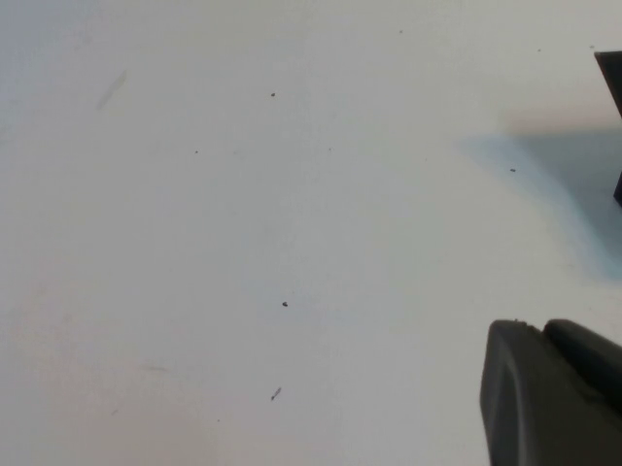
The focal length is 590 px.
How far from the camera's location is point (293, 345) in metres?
0.257

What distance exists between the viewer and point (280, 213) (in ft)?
1.047

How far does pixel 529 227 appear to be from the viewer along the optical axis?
0.291 m

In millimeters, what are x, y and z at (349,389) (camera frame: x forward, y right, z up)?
(238, 17, -60)

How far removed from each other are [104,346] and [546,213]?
0.223m

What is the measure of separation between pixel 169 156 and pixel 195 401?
171 millimetres

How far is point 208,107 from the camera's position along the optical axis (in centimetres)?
39.6

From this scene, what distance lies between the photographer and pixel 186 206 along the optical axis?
329 millimetres

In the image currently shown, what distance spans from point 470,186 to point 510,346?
234 millimetres

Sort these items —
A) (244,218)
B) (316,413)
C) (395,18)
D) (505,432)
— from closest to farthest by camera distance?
(505,432) < (316,413) < (244,218) < (395,18)

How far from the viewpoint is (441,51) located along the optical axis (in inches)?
16.66

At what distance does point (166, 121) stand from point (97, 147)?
0.046 metres

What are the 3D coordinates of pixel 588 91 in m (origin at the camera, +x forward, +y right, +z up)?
(0.369, 0.175, 0.093)

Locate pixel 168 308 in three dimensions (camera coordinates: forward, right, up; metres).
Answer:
(0.280, -0.066, -0.032)

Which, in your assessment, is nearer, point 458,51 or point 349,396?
point 349,396

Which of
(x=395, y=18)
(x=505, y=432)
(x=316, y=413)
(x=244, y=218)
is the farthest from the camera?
(x=395, y=18)

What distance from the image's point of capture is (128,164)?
358mm

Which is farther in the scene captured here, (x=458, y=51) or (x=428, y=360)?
(x=458, y=51)

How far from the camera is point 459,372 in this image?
0.237 m

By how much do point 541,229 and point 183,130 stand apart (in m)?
0.224

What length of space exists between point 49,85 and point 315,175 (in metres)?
0.226

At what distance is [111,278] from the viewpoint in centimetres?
29.7

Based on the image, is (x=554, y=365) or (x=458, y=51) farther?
(x=458, y=51)
